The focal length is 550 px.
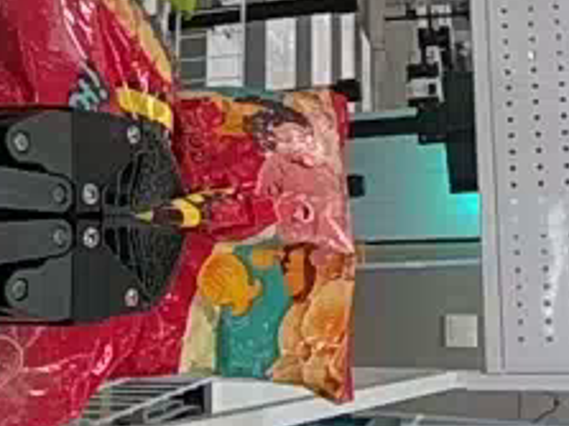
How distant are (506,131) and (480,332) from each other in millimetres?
1536

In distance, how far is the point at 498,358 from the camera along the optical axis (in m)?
0.49

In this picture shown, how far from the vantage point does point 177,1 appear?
62.2cm

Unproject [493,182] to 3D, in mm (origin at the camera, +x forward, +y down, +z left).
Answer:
(510, -30, -202)

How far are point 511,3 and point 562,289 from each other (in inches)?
11.21

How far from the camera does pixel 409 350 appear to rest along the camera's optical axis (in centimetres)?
197.7

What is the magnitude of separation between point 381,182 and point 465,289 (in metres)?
0.55

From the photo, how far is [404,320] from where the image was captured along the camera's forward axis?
6.582ft

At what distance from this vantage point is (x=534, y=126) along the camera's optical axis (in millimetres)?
503

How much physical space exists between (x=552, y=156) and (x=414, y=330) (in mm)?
1583

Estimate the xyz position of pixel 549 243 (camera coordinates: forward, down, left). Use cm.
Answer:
(48.5, 2.9, -24.7)

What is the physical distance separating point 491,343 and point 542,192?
0.15 m

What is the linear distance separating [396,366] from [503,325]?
1577 millimetres

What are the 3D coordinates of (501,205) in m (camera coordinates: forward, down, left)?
(0.505, -0.007, -0.207)

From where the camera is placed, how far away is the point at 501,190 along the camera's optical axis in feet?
1.66

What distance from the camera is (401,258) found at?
2116 millimetres

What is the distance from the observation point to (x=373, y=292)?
2.08 metres

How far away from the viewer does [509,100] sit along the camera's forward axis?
51.5 centimetres
